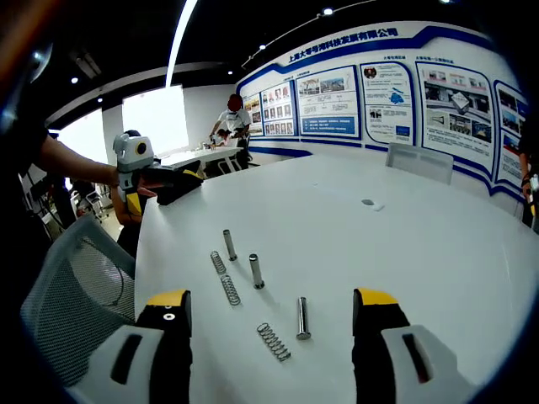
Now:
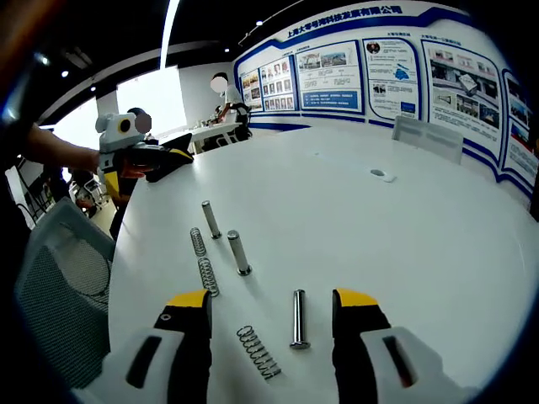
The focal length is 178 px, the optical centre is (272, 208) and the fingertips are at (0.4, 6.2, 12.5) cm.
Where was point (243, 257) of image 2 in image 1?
[259, 275]
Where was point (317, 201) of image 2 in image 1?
[316, 230]
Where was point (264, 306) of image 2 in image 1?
[275, 310]
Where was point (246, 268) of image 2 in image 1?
[260, 283]
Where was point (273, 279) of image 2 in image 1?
[282, 291]
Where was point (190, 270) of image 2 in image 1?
[213, 285]
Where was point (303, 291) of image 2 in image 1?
[304, 298]
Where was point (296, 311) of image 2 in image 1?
[299, 311]
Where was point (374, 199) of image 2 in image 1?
[364, 227]
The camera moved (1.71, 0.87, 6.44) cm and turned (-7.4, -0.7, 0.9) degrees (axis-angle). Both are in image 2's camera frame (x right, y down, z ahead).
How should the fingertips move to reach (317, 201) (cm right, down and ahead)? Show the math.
In image 1: (316, 230)
Lens distortion: small
With the camera's turn undone = (316, 230) rotated by (7.4, 0.7, -0.9) degrees = (318, 206)
Disparity in y = 206 - 201 = 5 px, too small to triangulate
Depth by eye ~ 30.4 cm
Right of the camera ~ 7.9 cm
Down from the camera ~ -1.1 cm
From the fingertips = (right, down, depth) - fingertips = (7.9, -1.1, 30.4) - (0.4, 6.2, 12.5) = (7.5, -7.3, 17.9) cm
Would closing now pinch that exact spot? no
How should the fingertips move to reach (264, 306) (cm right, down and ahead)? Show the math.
In image 1: (275, 310)
Lens distortion: too large to triangulate
Depth by eye ~ 15.4 cm
Right of the camera ~ -0.8 cm
Down from the camera ~ 9.6 cm
From the fingertips = (right, down, depth) - fingertips = (-0.8, 9.6, 15.4) - (0.4, 6.2, 12.5) = (-1.2, 3.4, 2.9) cm
Would closing now pinch that exact spot? no
